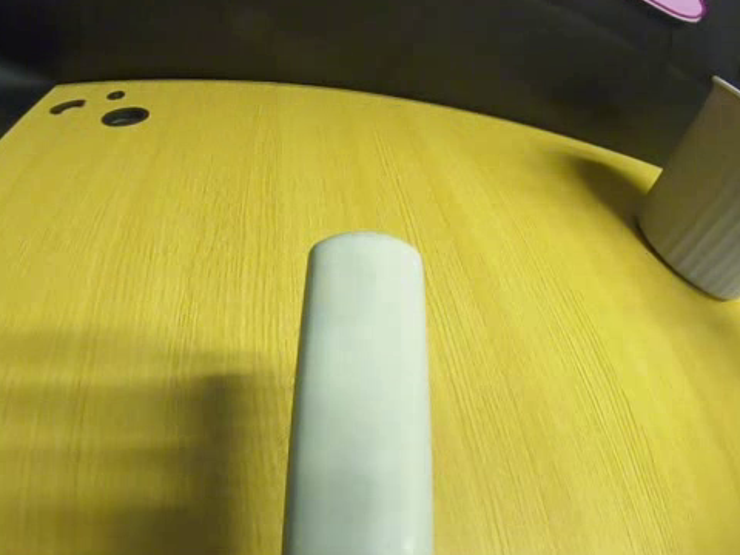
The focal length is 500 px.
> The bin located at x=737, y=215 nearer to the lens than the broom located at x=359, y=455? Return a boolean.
False
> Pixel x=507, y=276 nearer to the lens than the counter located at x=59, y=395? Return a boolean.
False
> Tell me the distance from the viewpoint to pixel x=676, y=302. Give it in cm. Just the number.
46.4
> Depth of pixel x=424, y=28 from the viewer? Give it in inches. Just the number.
21.7
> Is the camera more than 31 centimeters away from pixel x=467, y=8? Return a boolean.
True
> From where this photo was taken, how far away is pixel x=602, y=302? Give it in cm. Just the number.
42.2
